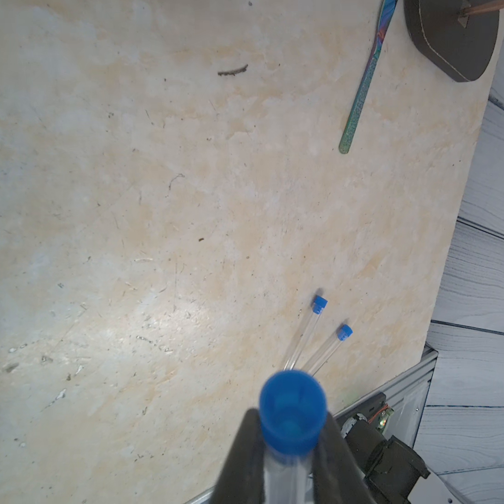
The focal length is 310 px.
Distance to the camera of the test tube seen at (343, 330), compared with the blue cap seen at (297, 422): farther.
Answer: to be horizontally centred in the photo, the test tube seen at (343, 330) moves left.
